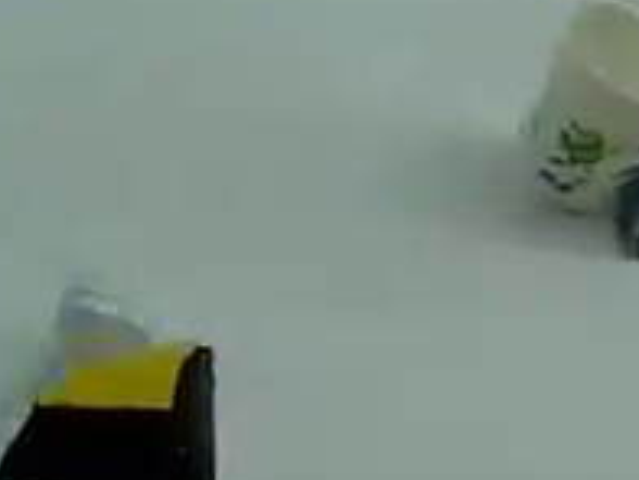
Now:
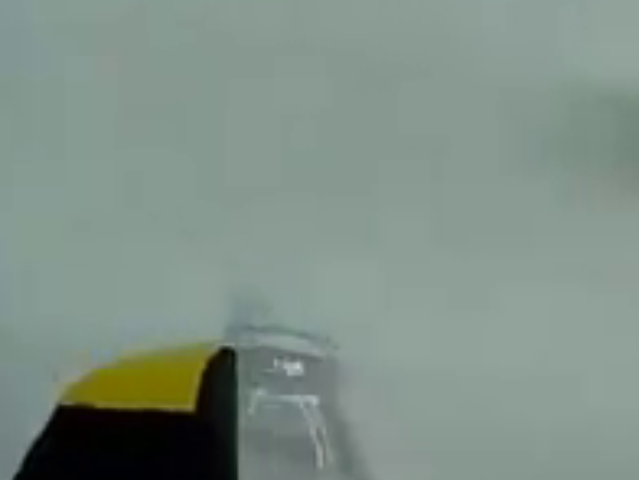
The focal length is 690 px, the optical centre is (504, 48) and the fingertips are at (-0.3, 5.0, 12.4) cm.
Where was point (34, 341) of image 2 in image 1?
out of view
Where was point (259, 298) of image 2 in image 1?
[99, 289]
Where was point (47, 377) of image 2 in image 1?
out of view
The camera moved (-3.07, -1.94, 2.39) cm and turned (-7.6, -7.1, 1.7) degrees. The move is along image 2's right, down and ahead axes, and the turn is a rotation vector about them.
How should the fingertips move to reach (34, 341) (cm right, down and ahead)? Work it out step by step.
Same point in image 1: out of view, so can't triangulate
Estimated depth ≈ 15.8 cm
Right of the camera ≈ -14.2 cm
Down from the camera ≈ 8.8 cm
Offset = (right, down, depth) − fingertips = (-14.2, 8.8, 15.8) − (-0.3, 5.0, 12.4) = (-13.9, 3.8, 3.4) cm
Would closing now pinch that exact spot? no
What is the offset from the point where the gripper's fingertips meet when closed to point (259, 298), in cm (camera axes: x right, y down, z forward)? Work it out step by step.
Same point in image 1: (99, 289)
Lens distortion: too large to triangulate
Estimated depth ≈ 19.6 cm
Right of the camera ≈ -7.7 cm
Down from the camera ≈ 7.8 cm
Offset = (right, down, depth) − fingertips = (-7.7, 7.8, 19.6) − (-0.3, 5.0, 12.4) = (-7.4, 2.8, 7.2) cm
Would closing now pinch that exact spot? no
